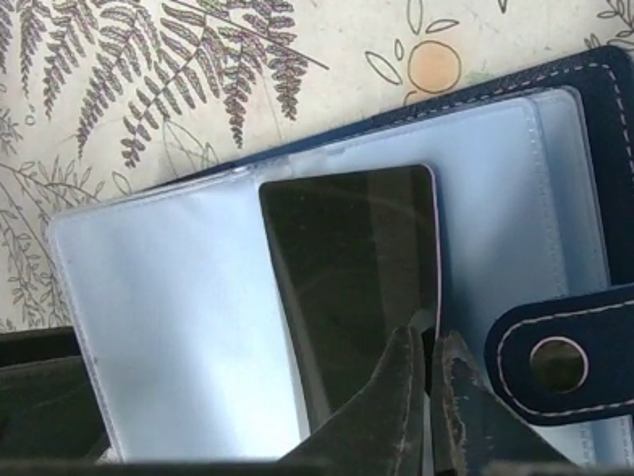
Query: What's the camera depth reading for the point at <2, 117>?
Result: 25.1 cm.
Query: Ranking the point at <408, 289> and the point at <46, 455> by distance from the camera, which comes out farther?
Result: The point at <46, 455>.
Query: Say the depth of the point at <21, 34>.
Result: 23.5 cm.
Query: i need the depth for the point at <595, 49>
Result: 12.4 cm.
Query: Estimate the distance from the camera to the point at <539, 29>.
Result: 13.1 cm.
